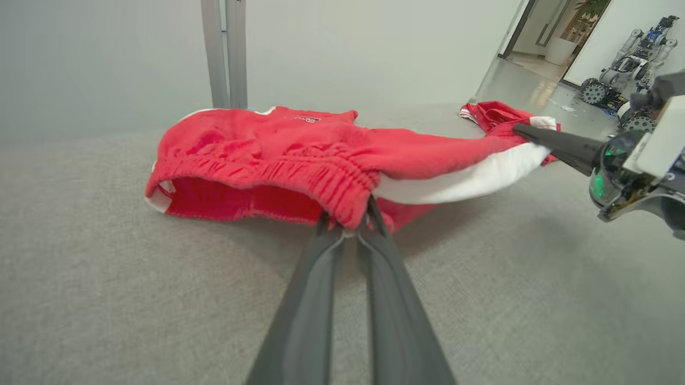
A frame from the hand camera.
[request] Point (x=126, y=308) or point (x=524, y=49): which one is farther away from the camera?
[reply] Point (x=524, y=49)
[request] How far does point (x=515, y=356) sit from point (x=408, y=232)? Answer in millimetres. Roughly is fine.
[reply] 112 mm
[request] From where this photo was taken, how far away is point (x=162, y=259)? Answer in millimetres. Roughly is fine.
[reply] 169 mm
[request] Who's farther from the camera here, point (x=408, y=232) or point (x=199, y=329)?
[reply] Point (x=408, y=232)
